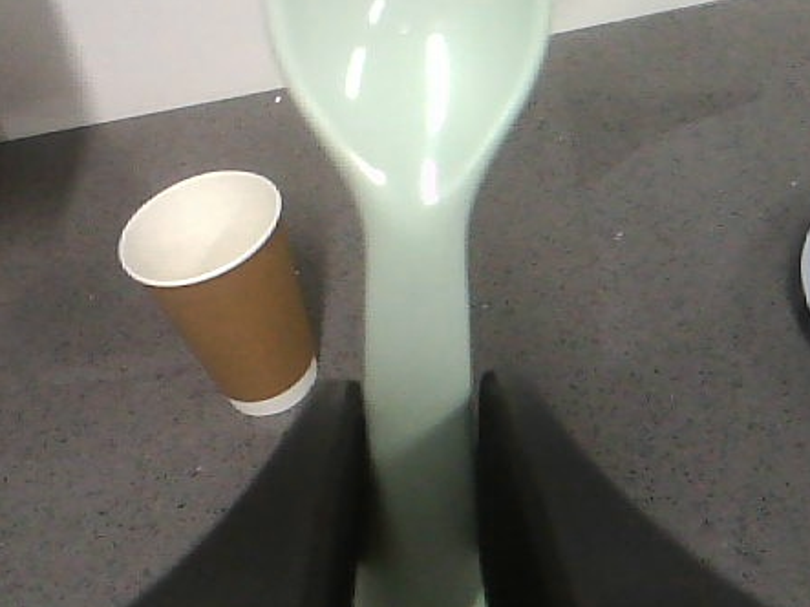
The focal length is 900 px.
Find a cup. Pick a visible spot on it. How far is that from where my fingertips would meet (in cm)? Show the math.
Where the fingertips would meet: at (420, 436), depth ≈ 12.0 cm
Cup: at (205, 244), depth ≈ 53.2 cm
Ahead = object depth - fingertip depth = 53.2 - 12.0 = 41.2 cm
Right of the fingertips ≈ -12.6 cm
Down from the fingertips ≈ -1.1 cm
Distance = sqrt(ahead^2 + right^2 + down^2) = sqrt(41.2^2 + (-12.6)^2 + (-1.1)^2) = 43.1 cm
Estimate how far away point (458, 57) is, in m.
0.129
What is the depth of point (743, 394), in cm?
49.4
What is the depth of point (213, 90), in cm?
84.0
